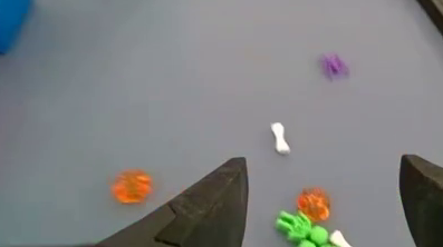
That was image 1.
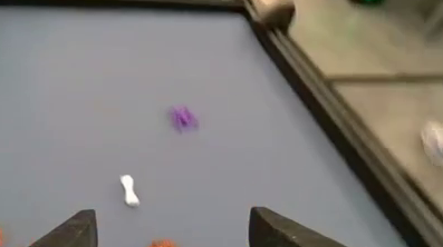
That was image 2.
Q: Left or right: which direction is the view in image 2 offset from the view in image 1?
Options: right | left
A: right
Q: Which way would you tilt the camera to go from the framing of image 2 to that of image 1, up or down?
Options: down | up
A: down
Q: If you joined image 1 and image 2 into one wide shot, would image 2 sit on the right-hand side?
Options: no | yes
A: yes
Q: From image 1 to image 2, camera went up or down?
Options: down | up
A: up
